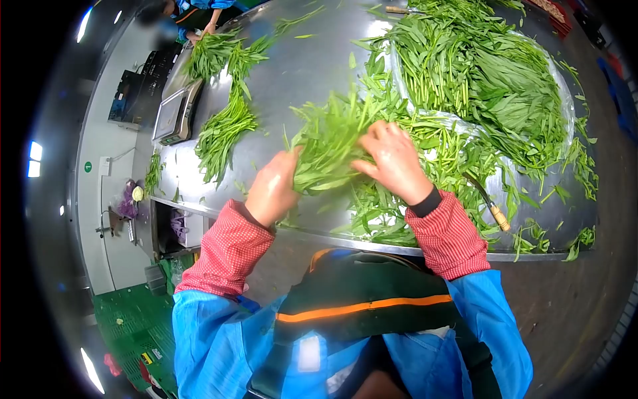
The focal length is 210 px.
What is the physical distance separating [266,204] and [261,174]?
0.050m

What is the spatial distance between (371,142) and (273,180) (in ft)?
0.544

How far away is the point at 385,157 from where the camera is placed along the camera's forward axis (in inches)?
12.09

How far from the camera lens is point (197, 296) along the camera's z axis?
24.0 centimetres

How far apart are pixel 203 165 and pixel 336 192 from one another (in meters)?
0.602

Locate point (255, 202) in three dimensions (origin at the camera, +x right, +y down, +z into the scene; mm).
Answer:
(-136, 7, 304)

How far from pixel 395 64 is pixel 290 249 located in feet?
4.755

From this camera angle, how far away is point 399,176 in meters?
0.303

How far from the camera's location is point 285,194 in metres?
0.315

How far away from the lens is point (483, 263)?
0.893 feet

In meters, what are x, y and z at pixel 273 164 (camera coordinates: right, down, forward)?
(-0.110, -0.054, 0.312)

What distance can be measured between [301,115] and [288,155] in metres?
0.117

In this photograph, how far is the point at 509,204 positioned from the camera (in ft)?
1.320

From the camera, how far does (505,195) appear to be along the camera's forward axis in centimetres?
41.0

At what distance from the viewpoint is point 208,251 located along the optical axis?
10.75 inches

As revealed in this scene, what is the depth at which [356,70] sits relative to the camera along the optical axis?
53.6cm

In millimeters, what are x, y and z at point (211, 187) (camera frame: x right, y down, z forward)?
(-547, -43, 735)
